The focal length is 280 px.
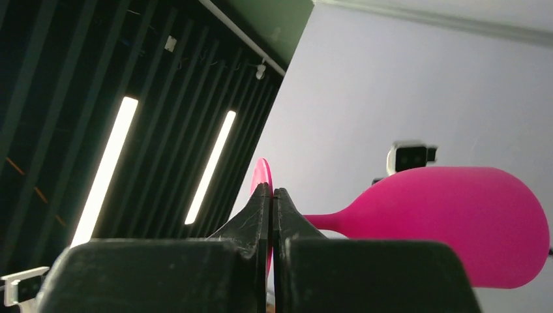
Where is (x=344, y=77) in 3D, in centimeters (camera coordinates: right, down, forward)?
(22.0, -26.5, 92.9)

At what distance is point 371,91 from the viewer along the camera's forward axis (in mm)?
893

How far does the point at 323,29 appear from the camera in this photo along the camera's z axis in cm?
96.7

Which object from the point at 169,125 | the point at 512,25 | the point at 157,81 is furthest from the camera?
the point at 169,125

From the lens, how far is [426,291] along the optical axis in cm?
3.0

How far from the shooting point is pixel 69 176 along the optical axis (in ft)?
5.50

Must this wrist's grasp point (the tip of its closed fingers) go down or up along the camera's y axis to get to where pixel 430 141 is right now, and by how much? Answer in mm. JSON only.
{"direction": "up", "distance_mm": 63}

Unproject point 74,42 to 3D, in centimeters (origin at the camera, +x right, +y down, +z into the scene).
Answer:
(-98.0, -55.6, 134.3)

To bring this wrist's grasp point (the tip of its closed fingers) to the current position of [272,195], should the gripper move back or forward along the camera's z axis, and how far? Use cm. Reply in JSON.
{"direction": "back", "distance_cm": 2.7}

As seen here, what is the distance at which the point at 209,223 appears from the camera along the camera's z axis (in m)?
3.01

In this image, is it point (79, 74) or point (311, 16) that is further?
point (79, 74)

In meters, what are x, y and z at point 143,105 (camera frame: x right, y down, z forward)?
(-0.894, -0.343, 1.866)

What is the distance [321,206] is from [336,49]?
529mm

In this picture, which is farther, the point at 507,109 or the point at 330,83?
the point at 330,83

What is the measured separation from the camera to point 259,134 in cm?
306.3

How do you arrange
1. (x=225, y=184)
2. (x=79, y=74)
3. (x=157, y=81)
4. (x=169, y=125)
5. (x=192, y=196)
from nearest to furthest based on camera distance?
(x=79, y=74) → (x=157, y=81) → (x=169, y=125) → (x=192, y=196) → (x=225, y=184)

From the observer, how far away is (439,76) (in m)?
0.82

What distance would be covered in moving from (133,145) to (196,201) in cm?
94.5

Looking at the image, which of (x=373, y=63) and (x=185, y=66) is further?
(x=185, y=66)

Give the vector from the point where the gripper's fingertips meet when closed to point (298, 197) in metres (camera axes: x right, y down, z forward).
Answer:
(0.075, 0.122, 0.819)

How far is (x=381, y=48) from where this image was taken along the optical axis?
887 mm

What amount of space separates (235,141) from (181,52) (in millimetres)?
1109

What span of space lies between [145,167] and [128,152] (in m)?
0.20

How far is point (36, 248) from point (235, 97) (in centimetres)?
175.0

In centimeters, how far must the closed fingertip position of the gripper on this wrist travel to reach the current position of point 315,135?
82.2

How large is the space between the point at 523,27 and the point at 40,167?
6.765 feet

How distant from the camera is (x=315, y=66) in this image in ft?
3.18
